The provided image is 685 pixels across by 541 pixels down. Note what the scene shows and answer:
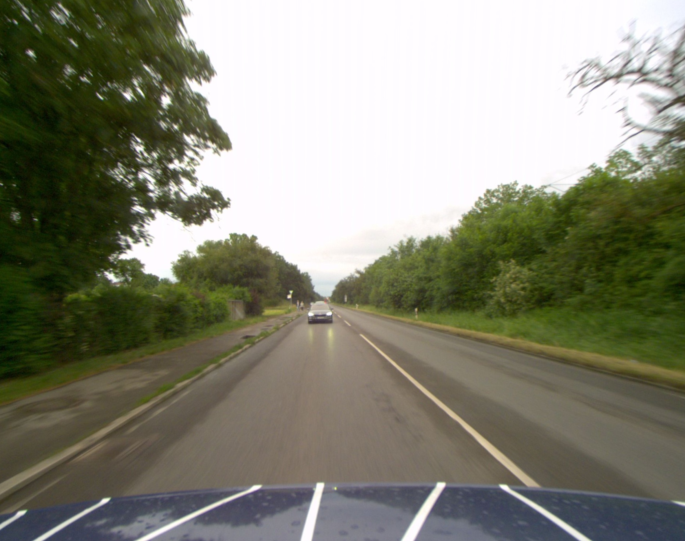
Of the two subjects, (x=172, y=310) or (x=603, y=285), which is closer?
(x=172, y=310)

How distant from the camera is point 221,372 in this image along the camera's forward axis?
8389 mm

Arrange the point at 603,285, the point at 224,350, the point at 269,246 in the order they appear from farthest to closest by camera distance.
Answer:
1. the point at 269,246
2. the point at 603,285
3. the point at 224,350

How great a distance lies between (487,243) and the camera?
25108mm

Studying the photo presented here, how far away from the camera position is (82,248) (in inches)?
381

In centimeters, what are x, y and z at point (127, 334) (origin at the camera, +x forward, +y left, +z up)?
(1123, 716, -211)

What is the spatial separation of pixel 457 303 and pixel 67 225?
83.8ft

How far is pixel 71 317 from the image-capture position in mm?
8555

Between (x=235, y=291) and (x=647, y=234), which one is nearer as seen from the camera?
(x=647, y=234)

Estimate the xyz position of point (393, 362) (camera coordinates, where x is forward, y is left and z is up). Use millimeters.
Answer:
(9095, -1276, -2393)

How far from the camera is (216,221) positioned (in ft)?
40.8

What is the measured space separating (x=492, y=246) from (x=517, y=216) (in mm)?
2870

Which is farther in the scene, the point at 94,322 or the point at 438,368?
the point at 94,322

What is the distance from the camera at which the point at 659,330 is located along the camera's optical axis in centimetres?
1094

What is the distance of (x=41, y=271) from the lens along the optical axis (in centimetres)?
742

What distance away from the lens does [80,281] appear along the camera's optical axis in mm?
8877

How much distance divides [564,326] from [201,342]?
47.5 ft

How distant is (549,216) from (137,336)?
2336 centimetres

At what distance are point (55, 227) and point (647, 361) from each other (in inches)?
588

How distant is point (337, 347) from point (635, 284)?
1155 cm

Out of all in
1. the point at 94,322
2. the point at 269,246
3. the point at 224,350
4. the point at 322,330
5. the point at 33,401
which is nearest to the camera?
the point at 33,401

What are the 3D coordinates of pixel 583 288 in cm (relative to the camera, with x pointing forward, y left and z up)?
(1663, -1063, -90)

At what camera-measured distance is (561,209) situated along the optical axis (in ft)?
65.9
